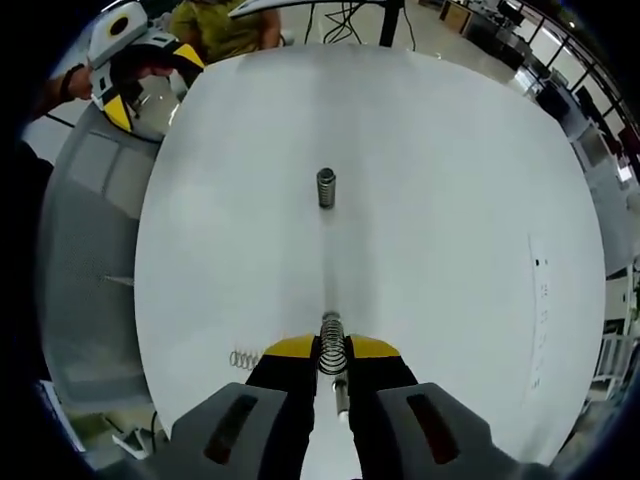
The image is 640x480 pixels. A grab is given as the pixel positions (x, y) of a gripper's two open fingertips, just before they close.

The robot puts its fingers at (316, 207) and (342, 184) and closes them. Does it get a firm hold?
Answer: Yes

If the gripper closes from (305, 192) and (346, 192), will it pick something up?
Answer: Yes

